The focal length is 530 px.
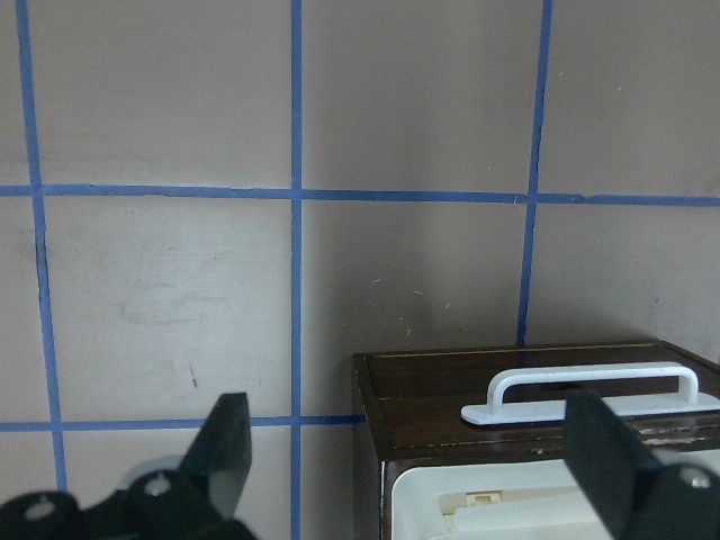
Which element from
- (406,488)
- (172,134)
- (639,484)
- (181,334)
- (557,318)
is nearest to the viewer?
(639,484)

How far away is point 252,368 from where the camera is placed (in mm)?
536

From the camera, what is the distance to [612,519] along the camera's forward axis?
0.366ft

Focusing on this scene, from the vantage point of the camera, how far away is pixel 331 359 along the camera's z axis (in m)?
0.543

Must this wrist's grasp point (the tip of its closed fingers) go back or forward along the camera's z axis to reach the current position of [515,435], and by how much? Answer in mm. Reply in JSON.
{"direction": "forward", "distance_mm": 222}

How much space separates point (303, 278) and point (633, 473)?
17.22 inches

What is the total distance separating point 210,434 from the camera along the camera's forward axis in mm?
119

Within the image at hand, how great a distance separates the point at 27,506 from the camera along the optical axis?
3.60 inches

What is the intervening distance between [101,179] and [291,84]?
7.81 inches

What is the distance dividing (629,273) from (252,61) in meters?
0.441

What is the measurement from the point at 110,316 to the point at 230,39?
28.7cm

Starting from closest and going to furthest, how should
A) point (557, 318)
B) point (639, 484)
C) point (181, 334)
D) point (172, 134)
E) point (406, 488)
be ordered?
point (639, 484) < point (406, 488) < point (172, 134) < point (181, 334) < point (557, 318)

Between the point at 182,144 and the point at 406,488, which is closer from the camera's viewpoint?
the point at 406,488

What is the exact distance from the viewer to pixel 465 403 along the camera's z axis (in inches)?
17.14

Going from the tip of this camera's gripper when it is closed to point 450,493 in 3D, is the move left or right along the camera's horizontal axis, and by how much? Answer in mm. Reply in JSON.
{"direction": "right", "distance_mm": 38}

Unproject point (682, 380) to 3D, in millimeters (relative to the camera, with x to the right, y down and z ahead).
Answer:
(245, 88, 410)

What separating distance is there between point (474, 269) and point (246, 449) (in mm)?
429

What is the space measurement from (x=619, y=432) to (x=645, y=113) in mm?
514

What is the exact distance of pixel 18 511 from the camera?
0.091 meters

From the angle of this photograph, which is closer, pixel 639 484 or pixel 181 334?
pixel 639 484

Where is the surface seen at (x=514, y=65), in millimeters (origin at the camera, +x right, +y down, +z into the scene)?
(142, -198, 512)

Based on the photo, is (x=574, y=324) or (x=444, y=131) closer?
(x=444, y=131)

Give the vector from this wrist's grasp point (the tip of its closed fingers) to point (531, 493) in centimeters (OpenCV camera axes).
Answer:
(8.8, 9.9, 16.1)

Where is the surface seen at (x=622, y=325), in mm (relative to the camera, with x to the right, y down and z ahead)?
(276, 63, 573)

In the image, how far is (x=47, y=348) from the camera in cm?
51.2

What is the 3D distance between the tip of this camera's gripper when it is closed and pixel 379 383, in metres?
0.323

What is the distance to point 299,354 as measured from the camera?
53.9 cm
